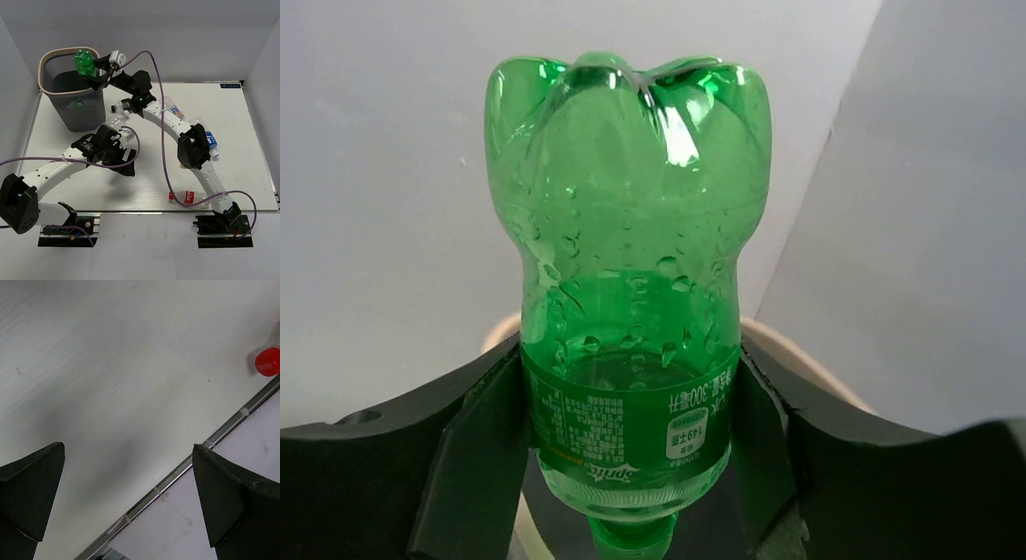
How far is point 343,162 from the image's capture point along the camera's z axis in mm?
439

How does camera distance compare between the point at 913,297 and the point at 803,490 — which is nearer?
the point at 803,490

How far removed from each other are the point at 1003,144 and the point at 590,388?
0.43 meters

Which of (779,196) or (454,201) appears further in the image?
(779,196)

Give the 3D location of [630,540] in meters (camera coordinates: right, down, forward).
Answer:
(-0.007, 0.074, 0.133)

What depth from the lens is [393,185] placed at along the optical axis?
46.0 cm

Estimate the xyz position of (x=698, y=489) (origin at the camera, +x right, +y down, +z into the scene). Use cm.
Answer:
(1.2, 5.2, 11.6)

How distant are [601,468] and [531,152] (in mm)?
74

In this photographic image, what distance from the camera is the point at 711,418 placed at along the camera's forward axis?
113 mm

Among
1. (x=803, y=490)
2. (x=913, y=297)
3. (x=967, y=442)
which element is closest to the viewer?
(x=967, y=442)

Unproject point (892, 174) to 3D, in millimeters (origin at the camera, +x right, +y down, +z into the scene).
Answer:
(251, -118, 476)

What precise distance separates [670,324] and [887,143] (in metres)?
0.48

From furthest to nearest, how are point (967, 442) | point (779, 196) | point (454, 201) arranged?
point (779, 196), point (454, 201), point (967, 442)

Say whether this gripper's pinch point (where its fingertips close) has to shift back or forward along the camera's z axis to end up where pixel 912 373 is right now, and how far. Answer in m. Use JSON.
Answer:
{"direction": "forward", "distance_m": 0.273}

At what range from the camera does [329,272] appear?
47.4 cm

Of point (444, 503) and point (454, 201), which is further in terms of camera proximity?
point (454, 201)

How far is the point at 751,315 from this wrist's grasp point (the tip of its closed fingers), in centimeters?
54.0

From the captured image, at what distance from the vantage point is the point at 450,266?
0.51 meters

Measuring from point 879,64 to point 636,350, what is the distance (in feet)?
1.82

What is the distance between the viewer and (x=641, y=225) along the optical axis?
9.8 centimetres

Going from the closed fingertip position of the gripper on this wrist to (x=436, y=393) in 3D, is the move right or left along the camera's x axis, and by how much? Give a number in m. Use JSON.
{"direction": "left", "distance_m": 0.036}

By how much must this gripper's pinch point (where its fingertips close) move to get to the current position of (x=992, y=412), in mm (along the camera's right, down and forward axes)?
(272, 82, 205)

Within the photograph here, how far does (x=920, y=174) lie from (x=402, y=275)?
54.9cm

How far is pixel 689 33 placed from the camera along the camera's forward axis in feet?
1.59

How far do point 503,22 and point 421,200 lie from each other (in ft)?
0.64

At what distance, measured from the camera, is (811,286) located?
0.57 metres

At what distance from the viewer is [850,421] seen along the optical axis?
2.98 inches
